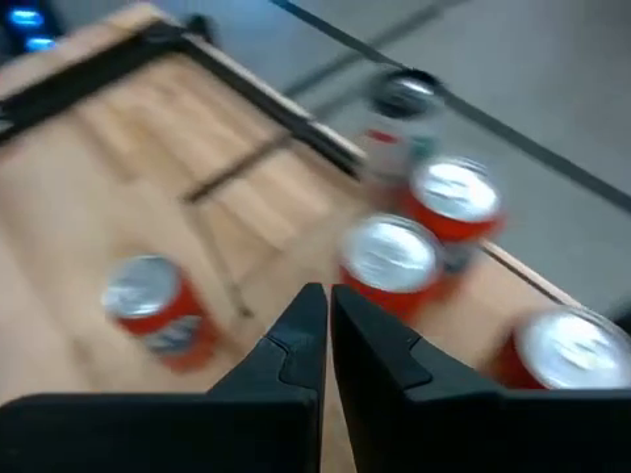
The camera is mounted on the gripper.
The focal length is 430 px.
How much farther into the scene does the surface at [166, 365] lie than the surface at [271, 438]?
13.6 in.
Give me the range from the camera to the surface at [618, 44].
76.0 in.
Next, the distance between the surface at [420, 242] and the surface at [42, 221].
18.0 in.
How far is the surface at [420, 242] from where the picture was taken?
10.6 in.
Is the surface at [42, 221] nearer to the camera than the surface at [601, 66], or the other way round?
The surface at [42, 221].
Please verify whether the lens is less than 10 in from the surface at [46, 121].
No.
